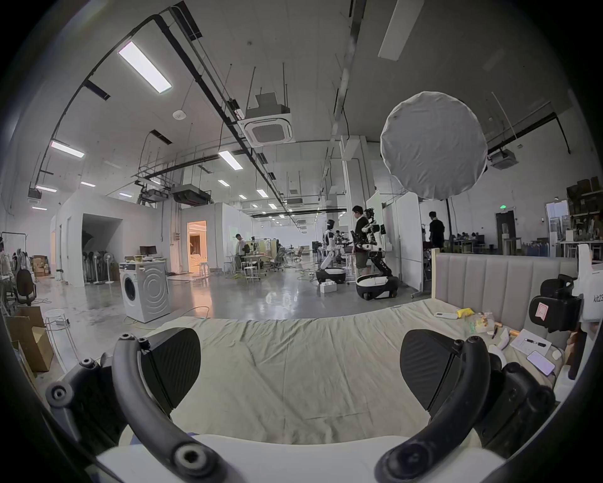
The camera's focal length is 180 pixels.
Q1. What margin of depth does the spot at pixel (228, 249) have over the spot at pixel (408, 203)?
(A) 26.22 m
(B) 7.70 m
(C) 4.18 m
(D) 14.21 m
A1. (C) 4.18 m

Q2. For the log: distance between the spot at pixel (421, 227) and the spot at pixel (176, 138)?
(A) 4.18 m
(B) 7.69 m
A2. (B) 7.69 m

Q3. Q: distance between the spot at pixel (169, 161) and the spot at pixel (228, 249)?
(A) 4.68 m
(B) 8.09 m
A3. (A) 4.68 m

Q4. Range to the spot at pixel (169, 161)?
(A) 4.01 m
(B) 5.71 m
A4. (B) 5.71 m

